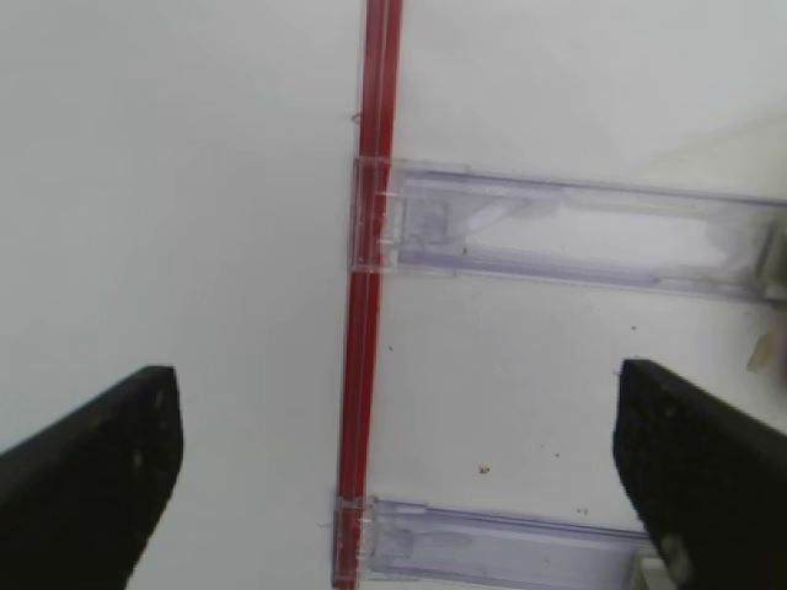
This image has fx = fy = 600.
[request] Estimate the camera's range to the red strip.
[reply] 7.1in
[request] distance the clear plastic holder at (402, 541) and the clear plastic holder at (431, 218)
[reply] 5.5in
